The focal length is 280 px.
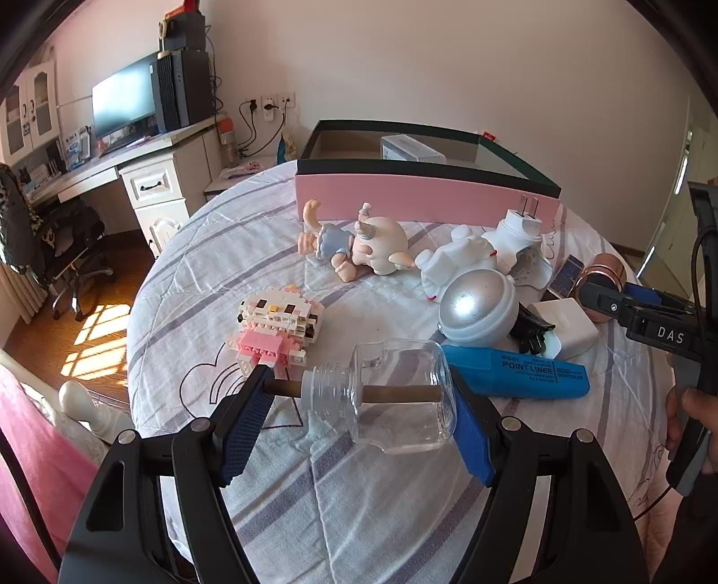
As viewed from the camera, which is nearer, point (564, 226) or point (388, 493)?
point (388, 493)

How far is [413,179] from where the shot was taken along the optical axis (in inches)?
8.90

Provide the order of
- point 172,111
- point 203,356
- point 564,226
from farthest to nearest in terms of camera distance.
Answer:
point 172,111 → point 564,226 → point 203,356

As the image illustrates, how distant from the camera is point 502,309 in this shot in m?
0.124

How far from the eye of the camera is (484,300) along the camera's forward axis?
12.9cm

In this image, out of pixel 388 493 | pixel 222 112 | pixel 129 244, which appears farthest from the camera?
pixel 129 244

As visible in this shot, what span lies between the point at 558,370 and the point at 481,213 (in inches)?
7.04

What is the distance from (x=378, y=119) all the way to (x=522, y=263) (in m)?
1.319

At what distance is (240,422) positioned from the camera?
0.077 metres

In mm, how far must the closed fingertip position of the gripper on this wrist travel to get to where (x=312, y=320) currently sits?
32

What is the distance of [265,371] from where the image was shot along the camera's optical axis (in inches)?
4.10

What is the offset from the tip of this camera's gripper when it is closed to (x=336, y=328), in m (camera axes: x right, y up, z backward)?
(-0.010, 0.016, -0.028)

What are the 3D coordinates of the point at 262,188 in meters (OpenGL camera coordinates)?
(-0.110, 0.130, -0.302)

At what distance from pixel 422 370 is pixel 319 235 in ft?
0.388

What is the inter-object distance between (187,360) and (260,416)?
0.073 meters

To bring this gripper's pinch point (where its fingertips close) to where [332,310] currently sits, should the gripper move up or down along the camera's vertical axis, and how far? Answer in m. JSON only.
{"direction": "up", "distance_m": 0.026}

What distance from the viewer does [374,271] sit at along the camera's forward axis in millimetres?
194

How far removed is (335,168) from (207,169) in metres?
1.126

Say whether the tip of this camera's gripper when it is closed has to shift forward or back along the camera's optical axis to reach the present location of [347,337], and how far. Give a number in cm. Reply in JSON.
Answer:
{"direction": "forward", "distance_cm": 2.3}

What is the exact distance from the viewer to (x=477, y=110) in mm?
1122

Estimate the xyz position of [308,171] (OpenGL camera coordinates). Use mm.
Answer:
(-39, 108, -221)

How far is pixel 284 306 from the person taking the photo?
13.8 centimetres

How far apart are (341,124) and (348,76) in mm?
1007

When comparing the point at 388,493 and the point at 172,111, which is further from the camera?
the point at 172,111

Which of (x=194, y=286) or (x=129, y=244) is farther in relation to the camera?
(x=129, y=244)

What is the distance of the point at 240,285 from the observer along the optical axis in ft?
0.593

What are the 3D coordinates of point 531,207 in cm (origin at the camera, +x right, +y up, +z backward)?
(19.1, 9.4, -24.0)
